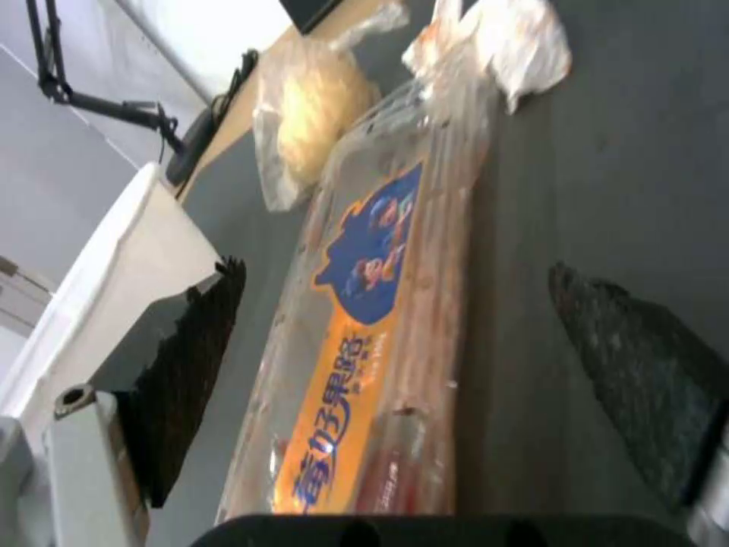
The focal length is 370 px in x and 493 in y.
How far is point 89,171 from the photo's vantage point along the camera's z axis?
1.036m

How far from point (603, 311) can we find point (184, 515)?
10.44 inches

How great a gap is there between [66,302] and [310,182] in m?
0.296

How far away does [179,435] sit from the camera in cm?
8.3

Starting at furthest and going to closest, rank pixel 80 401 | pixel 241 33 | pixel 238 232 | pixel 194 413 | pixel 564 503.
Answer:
pixel 241 33 > pixel 238 232 > pixel 564 503 > pixel 194 413 > pixel 80 401

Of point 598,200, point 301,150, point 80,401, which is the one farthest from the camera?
point 301,150

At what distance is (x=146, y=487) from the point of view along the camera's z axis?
73 mm

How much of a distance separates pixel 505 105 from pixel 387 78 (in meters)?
0.139

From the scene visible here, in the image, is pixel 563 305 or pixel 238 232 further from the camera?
pixel 238 232

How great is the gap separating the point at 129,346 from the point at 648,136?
0.182 meters

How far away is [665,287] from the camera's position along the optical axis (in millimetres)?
118

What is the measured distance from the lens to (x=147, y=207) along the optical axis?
282 millimetres

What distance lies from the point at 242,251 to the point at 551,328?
30.6 cm

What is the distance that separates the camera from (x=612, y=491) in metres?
0.106

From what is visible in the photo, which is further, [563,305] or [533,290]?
[533,290]

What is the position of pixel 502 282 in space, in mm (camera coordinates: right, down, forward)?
(58, 4, 159)

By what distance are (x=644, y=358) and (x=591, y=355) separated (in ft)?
0.064

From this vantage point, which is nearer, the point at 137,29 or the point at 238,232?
the point at 238,232

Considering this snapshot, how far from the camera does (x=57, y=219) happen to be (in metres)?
0.955

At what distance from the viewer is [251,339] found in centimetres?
28.2

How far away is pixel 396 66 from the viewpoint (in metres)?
0.317

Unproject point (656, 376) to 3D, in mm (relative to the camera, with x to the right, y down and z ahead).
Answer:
(65, 18, 82)

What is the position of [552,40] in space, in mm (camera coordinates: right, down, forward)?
(89, -83, 175)
